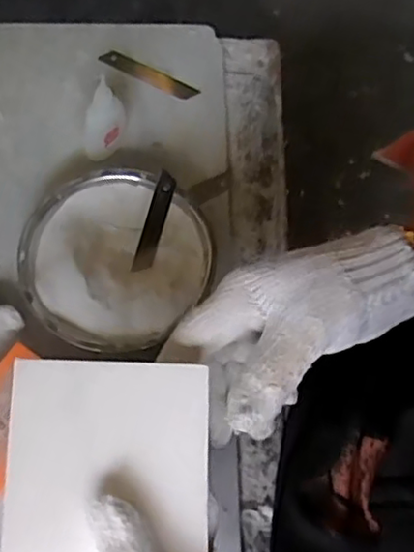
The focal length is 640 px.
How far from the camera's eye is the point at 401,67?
70.55 inches

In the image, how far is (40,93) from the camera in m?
0.569

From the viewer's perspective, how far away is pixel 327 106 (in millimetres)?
1741

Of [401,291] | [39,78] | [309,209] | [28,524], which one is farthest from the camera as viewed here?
[309,209]

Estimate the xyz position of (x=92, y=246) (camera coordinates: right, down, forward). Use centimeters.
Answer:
(-9.2, -2.3, 50.0)

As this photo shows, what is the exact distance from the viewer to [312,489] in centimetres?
35.0

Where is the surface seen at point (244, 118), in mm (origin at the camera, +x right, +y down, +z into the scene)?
(34, -150, 611)

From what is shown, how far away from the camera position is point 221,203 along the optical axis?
559 mm

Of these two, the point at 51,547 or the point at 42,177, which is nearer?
the point at 51,547

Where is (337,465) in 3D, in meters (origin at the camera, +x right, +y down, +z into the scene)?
(0.066, 0.099, 0.350)

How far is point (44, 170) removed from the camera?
1.818 feet

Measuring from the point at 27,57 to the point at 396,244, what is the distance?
414mm

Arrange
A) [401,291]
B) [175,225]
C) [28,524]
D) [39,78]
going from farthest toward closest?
[39,78], [175,225], [401,291], [28,524]

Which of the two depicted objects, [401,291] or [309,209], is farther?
[309,209]

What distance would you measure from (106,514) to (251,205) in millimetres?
338

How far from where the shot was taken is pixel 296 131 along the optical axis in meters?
1.688

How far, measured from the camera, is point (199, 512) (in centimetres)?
32.0

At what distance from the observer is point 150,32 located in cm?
62.7

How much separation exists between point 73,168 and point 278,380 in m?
0.313

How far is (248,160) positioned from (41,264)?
0.710ft

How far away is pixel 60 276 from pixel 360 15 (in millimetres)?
1591

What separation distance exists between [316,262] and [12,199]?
1.013ft

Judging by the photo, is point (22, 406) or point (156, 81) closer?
point (22, 406)
